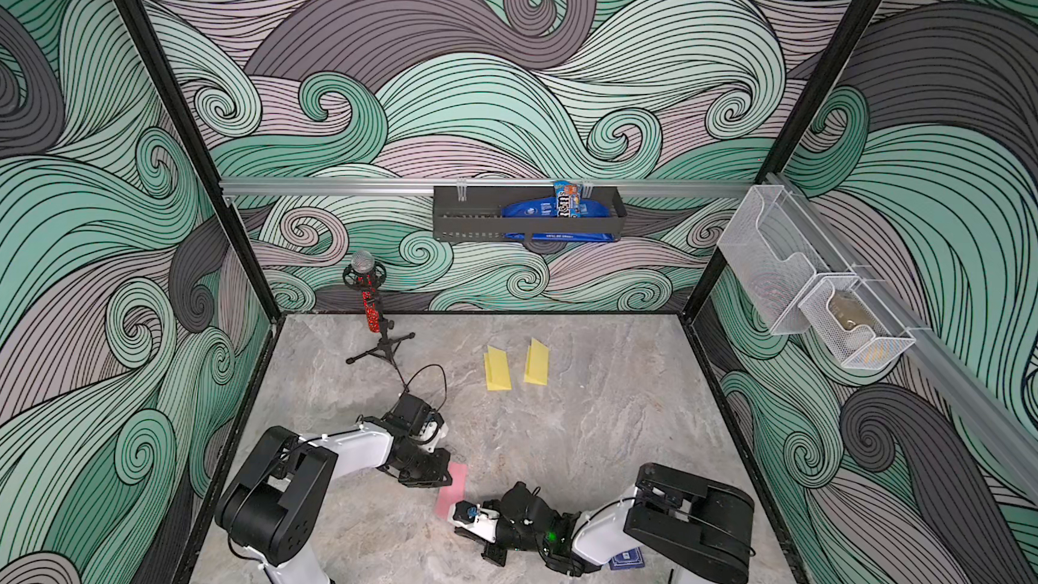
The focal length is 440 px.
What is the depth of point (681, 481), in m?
0.516
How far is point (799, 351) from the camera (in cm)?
88.2
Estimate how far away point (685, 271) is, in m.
1.173
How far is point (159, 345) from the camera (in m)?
0.815
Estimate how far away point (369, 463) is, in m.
0.646
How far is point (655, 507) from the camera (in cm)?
53.0
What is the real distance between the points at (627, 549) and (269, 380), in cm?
88.5
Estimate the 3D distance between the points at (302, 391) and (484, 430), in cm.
45.6
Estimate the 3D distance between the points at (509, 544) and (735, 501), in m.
0.385
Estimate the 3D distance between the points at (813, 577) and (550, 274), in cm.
84.9
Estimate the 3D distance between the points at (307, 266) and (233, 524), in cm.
82.3
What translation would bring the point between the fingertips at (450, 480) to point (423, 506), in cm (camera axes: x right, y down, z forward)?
-5.3, 4.3, -3.1
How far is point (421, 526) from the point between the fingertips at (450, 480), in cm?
10.7
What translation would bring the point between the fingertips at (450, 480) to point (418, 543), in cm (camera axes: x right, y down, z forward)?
-5.8, 9.9, -7.1
